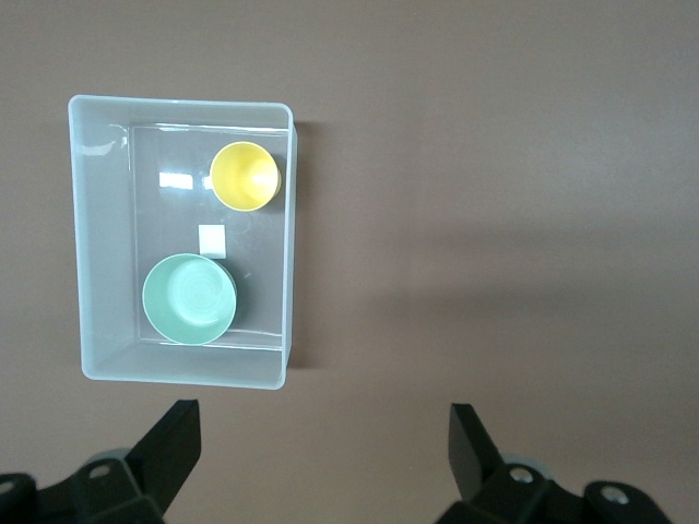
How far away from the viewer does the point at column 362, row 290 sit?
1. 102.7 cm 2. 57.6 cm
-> 2.
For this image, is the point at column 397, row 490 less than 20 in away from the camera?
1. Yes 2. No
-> 2.
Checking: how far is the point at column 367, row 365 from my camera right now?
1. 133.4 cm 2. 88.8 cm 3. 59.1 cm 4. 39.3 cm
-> 3.
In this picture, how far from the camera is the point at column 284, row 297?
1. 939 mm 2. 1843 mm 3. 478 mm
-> 3.
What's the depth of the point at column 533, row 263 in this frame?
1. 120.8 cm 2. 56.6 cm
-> 2.
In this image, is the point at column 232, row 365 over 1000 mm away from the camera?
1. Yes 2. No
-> 2.
